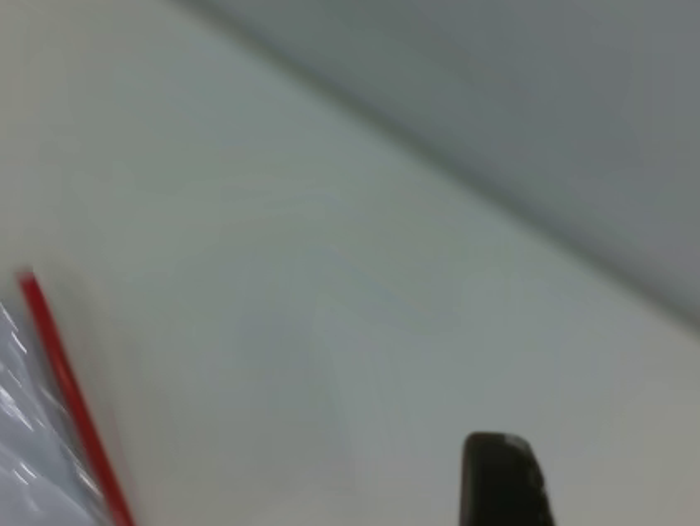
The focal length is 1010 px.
Need to know if the point at [453, 304] is further from the camera than the grey wall at [541, 5].
(A) Yes (B) No
=> (A) Yes
Need to know if the point at [344, 110] is further from the camera than the point at [186, 506].
(A) Yes (B) No
=> (A) Yes
From where this photo was taken, how far away is the zipper at [97, 443]?
(A) 1067 mm (B) 526 mm (C) 749 mm
=> (B) 526 mm
I'd like the distance from the camera to the point at [687, 161].
(A) 1061 mm (B) 247 mm (C) 512 mm
=> (C) 512 mm
What distance is the point at [347, 236] from the camera at?
(A) 262 mm (B) 393 mm (C) 885 mm (D) 590 mm
=> (D) 590 mm
What distance is there between the grey wall at [541, 5] and the point at [347, 236]?
(A) 266 mm (B) 178 mm (C) 119 mm
=> (B) 178 mm
